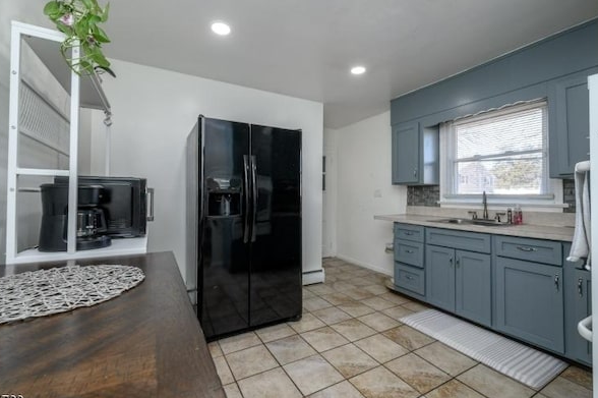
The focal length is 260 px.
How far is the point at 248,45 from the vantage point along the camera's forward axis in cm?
232

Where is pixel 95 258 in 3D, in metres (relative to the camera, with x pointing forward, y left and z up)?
(1.18, 0.92, -0.26)

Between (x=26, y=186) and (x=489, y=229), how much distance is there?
329 cm

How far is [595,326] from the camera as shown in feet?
3.42

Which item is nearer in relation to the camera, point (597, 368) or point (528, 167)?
point (597, 368)

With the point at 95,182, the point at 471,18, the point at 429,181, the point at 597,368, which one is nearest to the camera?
the point at 597,368

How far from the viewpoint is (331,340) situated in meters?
2.28

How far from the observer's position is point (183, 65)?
268 cm

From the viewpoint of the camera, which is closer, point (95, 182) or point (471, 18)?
point (95, 182)

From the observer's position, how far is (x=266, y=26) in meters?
2.06

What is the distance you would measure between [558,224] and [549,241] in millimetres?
568

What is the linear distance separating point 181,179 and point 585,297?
11.5ft

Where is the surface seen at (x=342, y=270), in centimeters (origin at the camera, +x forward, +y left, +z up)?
(434, -69, -115)

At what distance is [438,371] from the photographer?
1911 millimetres

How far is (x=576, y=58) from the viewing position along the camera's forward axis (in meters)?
2.09

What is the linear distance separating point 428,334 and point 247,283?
5.40ft

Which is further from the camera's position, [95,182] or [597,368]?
[95,182]

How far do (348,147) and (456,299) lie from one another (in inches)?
119

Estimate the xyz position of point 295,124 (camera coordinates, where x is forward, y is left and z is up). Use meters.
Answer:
(3.60, 0.05, 1.02)

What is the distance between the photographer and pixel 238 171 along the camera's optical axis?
229 cm

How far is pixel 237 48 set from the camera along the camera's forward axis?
236 centimetres

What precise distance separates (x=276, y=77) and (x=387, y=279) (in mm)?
3048

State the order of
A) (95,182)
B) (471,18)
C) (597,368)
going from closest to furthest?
1. (597,368)
2. (95,182)
3. (471,18)
